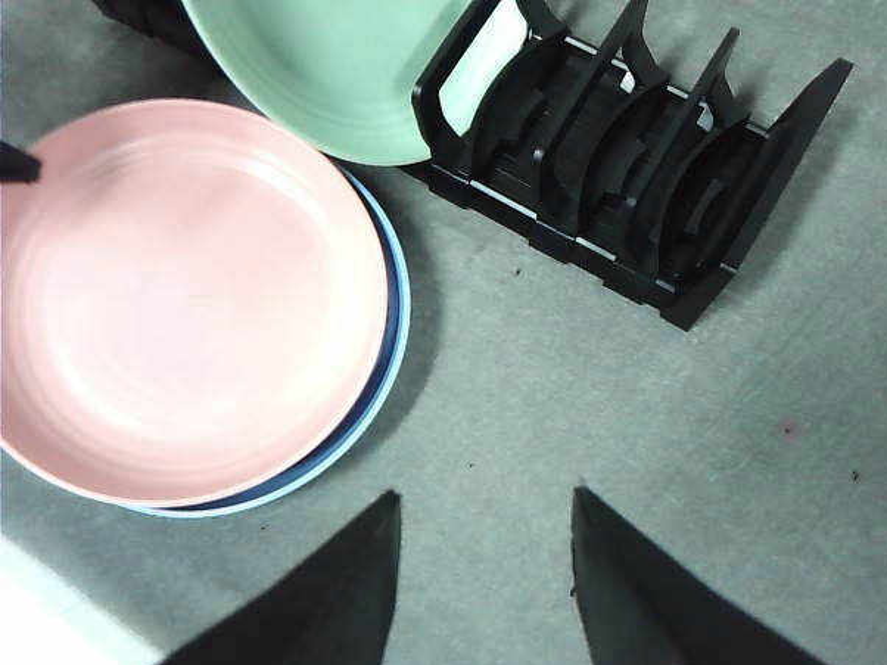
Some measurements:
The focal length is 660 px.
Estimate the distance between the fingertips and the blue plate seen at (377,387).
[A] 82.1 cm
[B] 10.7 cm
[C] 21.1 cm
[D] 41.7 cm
[C] 21.1 cm
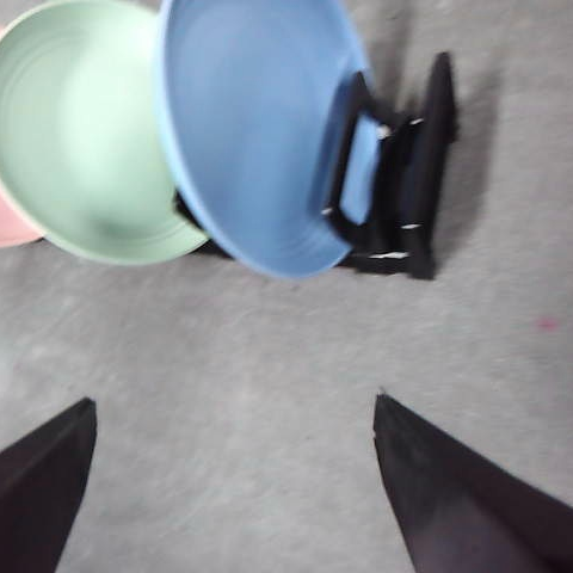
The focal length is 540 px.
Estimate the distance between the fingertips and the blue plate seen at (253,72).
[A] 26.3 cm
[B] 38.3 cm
[A] 26.3 cm
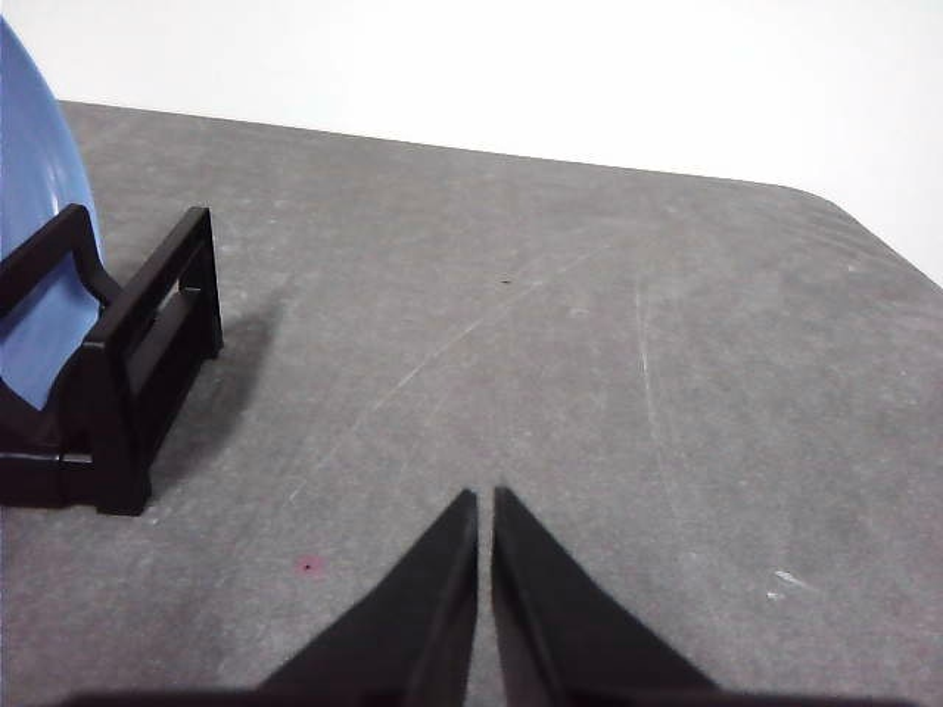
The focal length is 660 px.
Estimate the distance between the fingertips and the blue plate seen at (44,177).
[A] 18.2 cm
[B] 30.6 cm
[B] 30.6 cm
